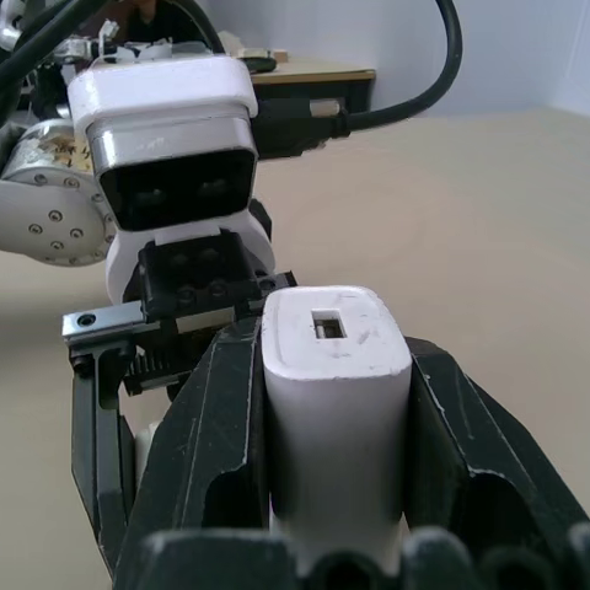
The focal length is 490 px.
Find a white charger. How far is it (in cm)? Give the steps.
Position in the image: (334, 349)
Opposite edges: (272, 431), (403, 429)
Span in pixels = sqrt((403 - 272)^2 + (431 - 429)^2) = 131 px
Actual span: about 2.0 cm
Depth = focal length * actual span / span in pixels = 490 * 2.0 / 131 = 7.5 cm
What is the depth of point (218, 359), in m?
0.077
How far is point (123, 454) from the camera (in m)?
0.126
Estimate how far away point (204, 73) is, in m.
0.123
